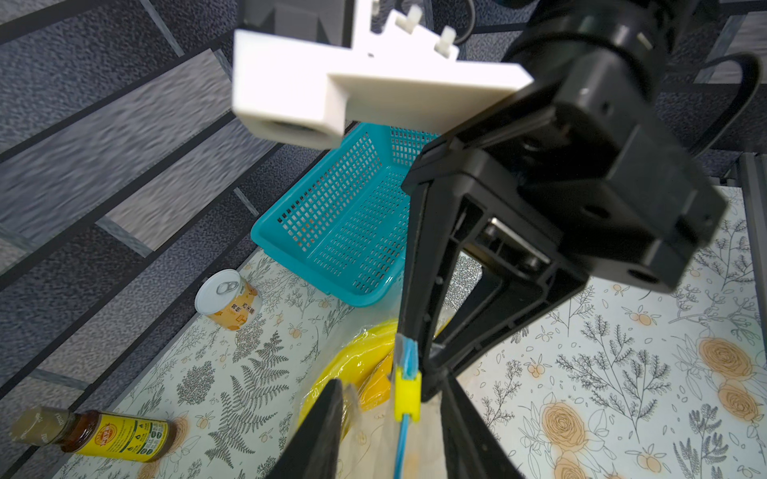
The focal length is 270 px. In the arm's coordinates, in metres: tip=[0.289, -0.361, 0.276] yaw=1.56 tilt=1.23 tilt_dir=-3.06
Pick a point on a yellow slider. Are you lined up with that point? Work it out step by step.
Yellow slider: pixel (406, 394)
Where the gripper would land if lowered vertically: (389, 392)
Gap right in the image ≈ 0.006 m
Gap up in the image ≈ -0.001 m
Image right, in the arm's axes = (cos(yaw), sin(yaw)) = (cos(1.56), sin(1.56)) = (0.011, 1.000)
Image up, in the arm's axes = (-sin(yaw), cos(yaw)) = (-1.000, 0.011)
Move = gap right × image right + gap up × image up = 0.006 × (0.011, 1.000) + (-0.001) × (-1.000, 0.011) = (0.001, 0.006) m
Target = tip + move = (0.289, -0.361) + (0.001, 0.006) = (0.290, -0.355) m
Length of the move = √(0.001² + 0.006²) = 0.006 m
Lined up (within 0.02 m)? 0.006 < 0.02, so yes
